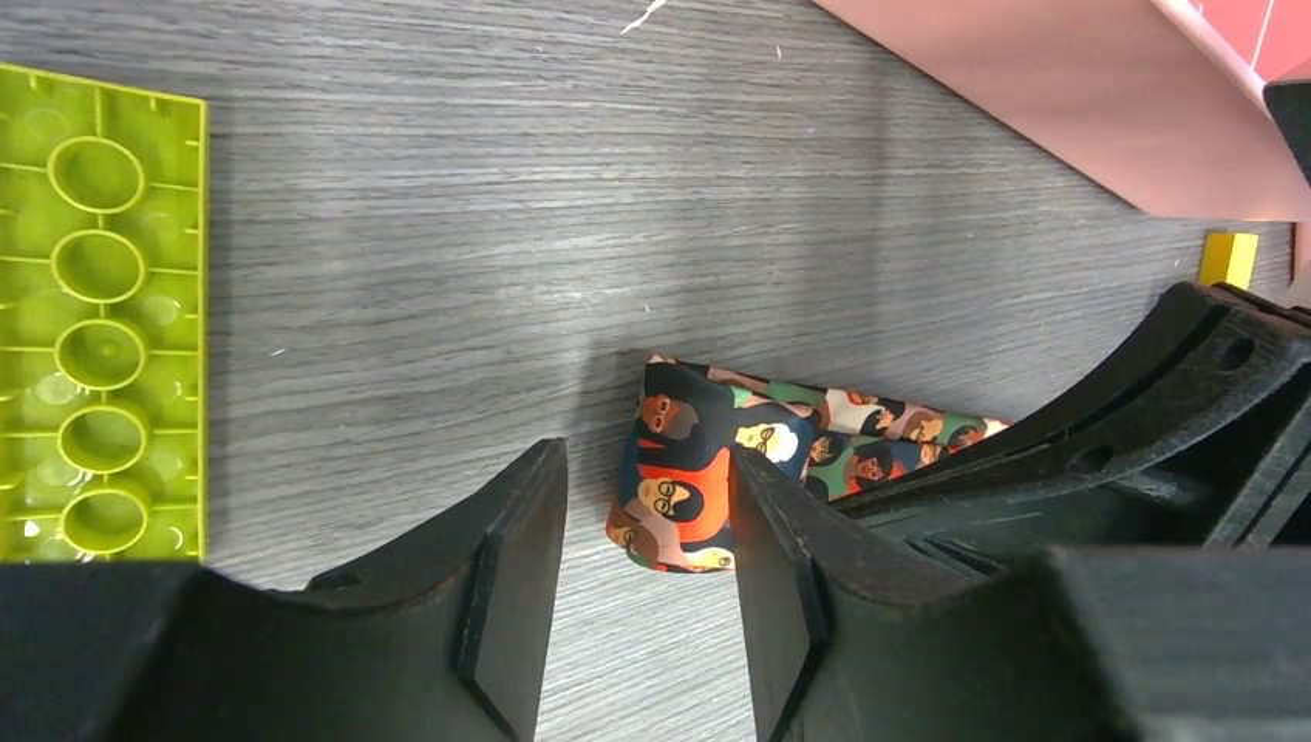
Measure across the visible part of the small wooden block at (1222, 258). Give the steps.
True size ≈ 2.5 cm
Edges: (1203, 257), (1252, 261)
Apparent size = √((1252 − 1203)² + (261 − 257)²) = 49 px
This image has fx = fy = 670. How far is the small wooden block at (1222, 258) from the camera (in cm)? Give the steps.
Distance from the camera = focal length × true size / apparent size = 670 × 2.5 / 49 = 34.2 cm
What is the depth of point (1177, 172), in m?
0.24
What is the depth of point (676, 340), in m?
0.20
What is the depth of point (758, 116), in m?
0.20
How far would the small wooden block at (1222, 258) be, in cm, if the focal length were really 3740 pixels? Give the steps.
Distance from the camera = focal length × true size / apparent size = 3740 × 2.5 / 49 = 190.8 cm
